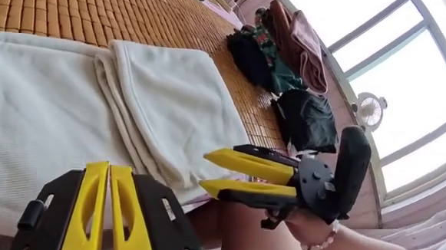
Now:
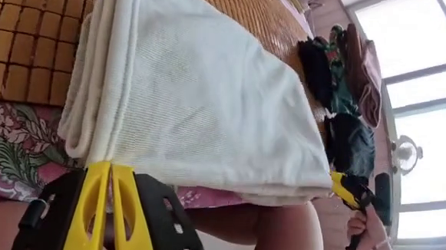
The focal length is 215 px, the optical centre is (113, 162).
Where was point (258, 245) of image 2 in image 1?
[223, 245]
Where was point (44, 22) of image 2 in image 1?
out of view
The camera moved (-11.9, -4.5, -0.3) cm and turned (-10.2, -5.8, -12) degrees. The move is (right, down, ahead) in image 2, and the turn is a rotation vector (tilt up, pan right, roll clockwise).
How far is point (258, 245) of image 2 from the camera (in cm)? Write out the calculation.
Same point in image 1: (223, 245)
Lens distortion: too large to triangulate
Depth ~ 51.3 cm
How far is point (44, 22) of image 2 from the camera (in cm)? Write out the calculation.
Same point in image 1: out of view, so can't triangulate
Depth ~ 23.7 cm
